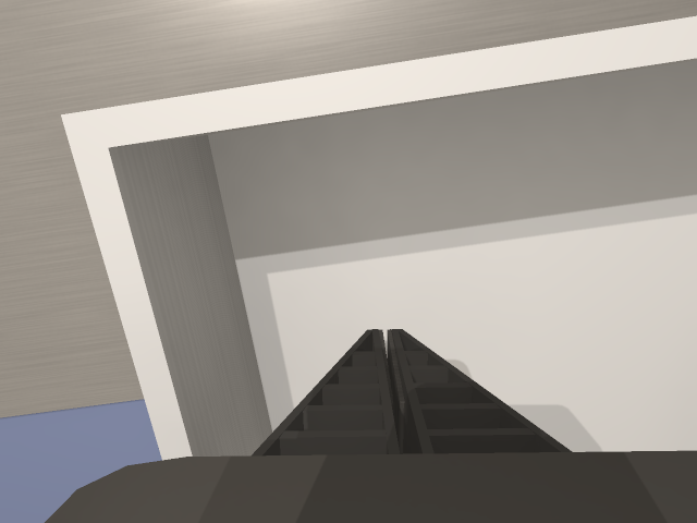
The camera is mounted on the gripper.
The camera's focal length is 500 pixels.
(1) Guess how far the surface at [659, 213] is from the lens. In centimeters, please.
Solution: Approximately 12.7 cm.
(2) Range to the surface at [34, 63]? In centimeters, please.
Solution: 11.9 cm or so.
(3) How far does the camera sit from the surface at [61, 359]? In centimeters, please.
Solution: I'd say 14.1 cm.
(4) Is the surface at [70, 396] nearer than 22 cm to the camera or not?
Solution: yes
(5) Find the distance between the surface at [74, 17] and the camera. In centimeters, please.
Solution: I'd say 11.7 cm.
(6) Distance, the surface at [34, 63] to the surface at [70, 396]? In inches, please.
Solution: Roughly 3.5 in in a straight line.
